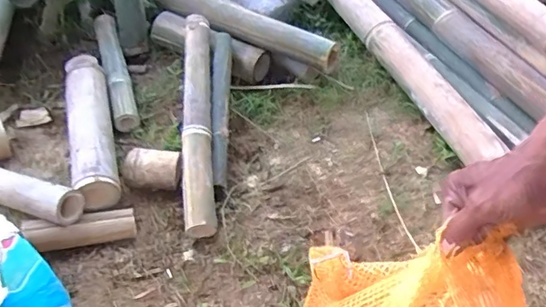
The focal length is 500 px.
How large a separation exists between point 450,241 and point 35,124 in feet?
3.211

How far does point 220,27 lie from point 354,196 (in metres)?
0.496

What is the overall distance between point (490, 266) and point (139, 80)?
949 millimetres

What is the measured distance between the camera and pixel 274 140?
1.091m

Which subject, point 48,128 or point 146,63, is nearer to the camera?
point 48,128

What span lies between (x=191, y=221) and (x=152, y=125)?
30.9 centimetres

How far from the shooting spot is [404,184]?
1.011 meters

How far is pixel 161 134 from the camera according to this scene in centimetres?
108.6

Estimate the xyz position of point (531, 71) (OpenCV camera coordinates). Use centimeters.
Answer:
(53.1, -16.8, 100.9)

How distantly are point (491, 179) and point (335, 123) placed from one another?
28.38 inches

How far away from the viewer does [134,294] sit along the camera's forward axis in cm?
84.9

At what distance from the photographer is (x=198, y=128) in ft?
3.299

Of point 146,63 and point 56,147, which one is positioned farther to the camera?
point 146,63

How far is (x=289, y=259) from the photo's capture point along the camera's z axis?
2.935 ft

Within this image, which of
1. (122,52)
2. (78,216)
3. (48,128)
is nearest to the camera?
(78,216)

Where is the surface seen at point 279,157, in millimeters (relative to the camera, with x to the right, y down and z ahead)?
(14, 7, 1065)

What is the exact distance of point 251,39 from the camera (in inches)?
45.68

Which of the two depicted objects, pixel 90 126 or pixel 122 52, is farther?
pixel 122 52

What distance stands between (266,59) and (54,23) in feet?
1.849

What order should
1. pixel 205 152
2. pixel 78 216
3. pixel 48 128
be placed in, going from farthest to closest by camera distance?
1. pixel 48 128
2. pixel 205 152
3. pixel 78 216

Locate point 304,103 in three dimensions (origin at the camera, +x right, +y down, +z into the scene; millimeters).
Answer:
(74, -115, 1152)

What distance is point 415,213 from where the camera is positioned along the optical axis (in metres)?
0.959

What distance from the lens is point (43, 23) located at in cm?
123.7
